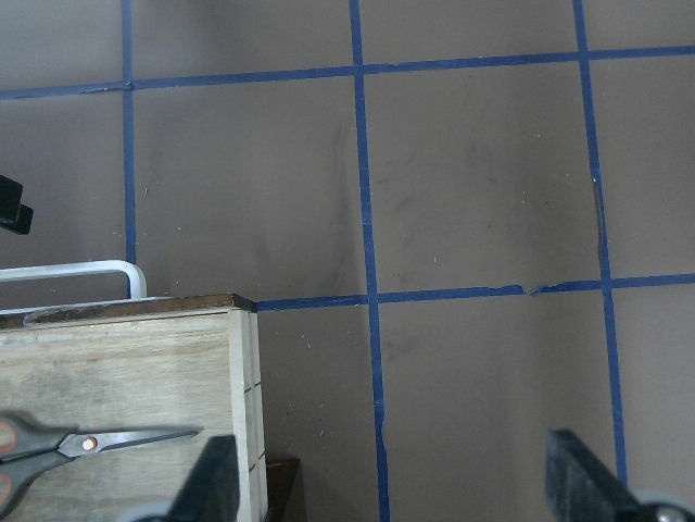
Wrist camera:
(1) Can you tell me whether the point at (92, 456) or the point at (403, 227) is closer to the camera?
Solution: The point at (92, 456)
(2) I'm trying to figure out how much farther back the point at (247, 189) is than the point at (192, 474). Any idea? I need it in m.
Solution: 0.397 m
(3) Tell me how far it is between the point at (403, 227) and the point at (277, 319). I need it in m.
Solution: 0.159 m
(4) Looking at this photo, what's the depth of the point at (278, 73)? I need it in m.
Solution: 0.527 m
(5) Range to the point at (416, 435)? I need it in m.
Solution: 0.505 m
(6) How far into the scene is the point at (277, 319), counting from the camera? I need it in m.
Solution: 0.512 m
